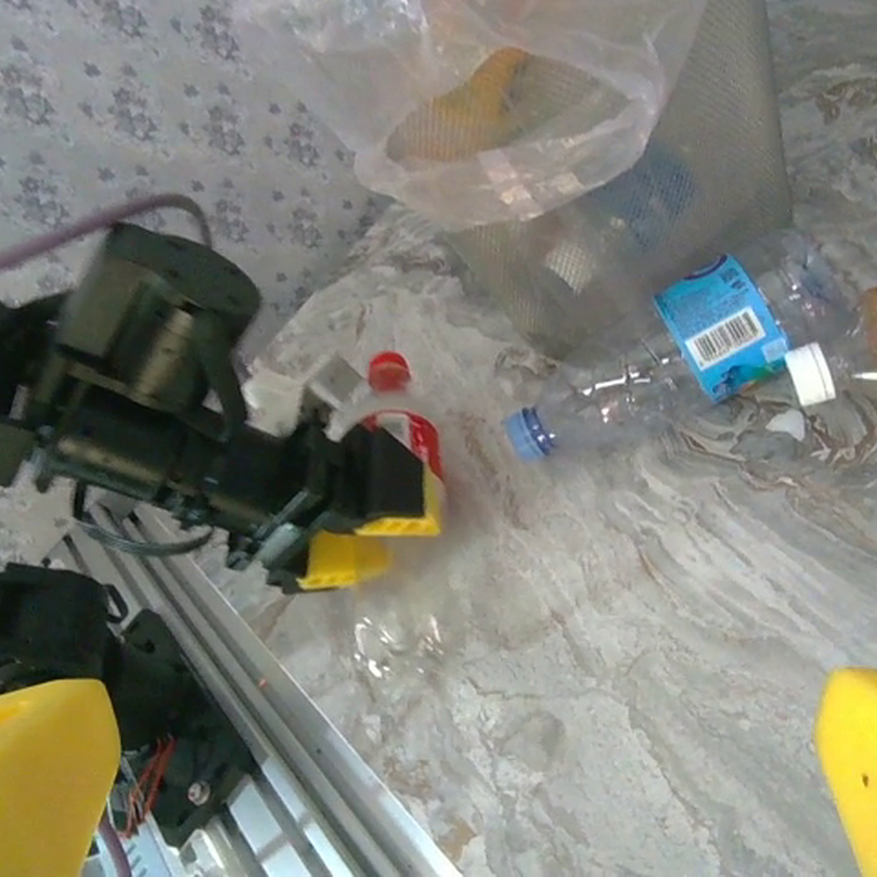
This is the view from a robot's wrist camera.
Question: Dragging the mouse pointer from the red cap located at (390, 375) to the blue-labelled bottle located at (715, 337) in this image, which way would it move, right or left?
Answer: Right.

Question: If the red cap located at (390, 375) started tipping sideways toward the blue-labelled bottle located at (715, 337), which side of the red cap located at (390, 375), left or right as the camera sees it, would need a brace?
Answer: Right.

